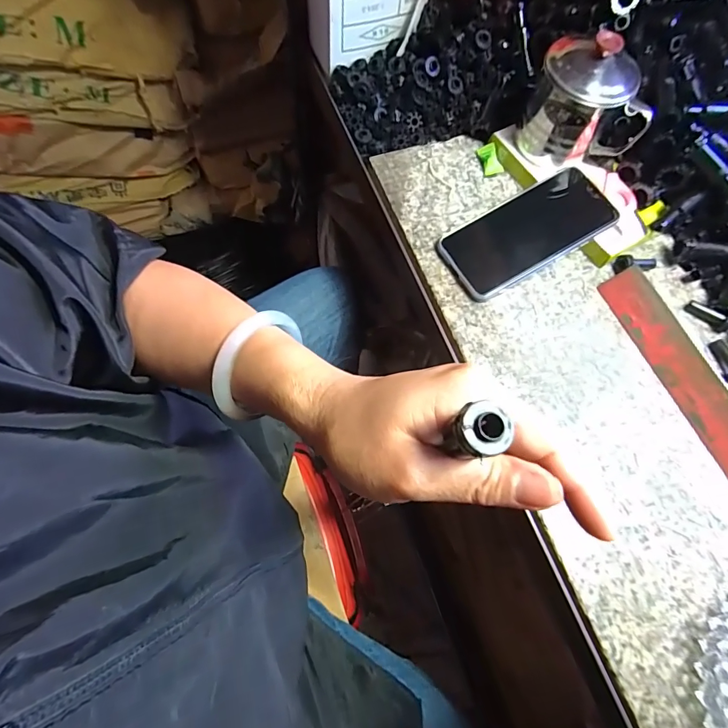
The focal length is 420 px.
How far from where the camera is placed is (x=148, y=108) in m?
0.960

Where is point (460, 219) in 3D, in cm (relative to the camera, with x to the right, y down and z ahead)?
(9.7, -14.4, 42.6)

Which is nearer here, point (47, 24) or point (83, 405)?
point (83, 405)

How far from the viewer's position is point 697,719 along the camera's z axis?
277mm

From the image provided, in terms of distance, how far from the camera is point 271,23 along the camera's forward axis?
876 mm

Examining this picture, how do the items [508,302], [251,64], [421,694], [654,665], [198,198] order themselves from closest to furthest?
[654,665]
[508,302]
[421,694]
[251,64]
[198,198]

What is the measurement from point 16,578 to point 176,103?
1099mm

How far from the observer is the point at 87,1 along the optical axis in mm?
776

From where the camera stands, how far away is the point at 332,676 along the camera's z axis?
420 millimetres

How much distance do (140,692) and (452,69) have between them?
0.583 m

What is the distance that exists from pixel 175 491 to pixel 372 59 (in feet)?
1.655

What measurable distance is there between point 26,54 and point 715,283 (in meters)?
1.155

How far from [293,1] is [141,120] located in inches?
25.31

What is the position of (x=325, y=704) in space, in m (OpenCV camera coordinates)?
(-0.037, 0.326, 0.407)

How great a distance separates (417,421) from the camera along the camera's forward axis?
0.539ft

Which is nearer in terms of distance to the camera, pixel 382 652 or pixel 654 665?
pixel 654 665

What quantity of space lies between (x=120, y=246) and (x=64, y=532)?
0.168 m

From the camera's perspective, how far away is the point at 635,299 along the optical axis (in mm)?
383

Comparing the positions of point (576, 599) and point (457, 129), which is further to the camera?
point (457, 129)

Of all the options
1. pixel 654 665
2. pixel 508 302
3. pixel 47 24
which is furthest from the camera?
pixel 47 24

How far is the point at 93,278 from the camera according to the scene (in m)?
0.254

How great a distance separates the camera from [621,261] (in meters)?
0.406

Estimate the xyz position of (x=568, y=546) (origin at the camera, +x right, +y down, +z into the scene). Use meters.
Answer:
(0.152, 0.135, 0.315)
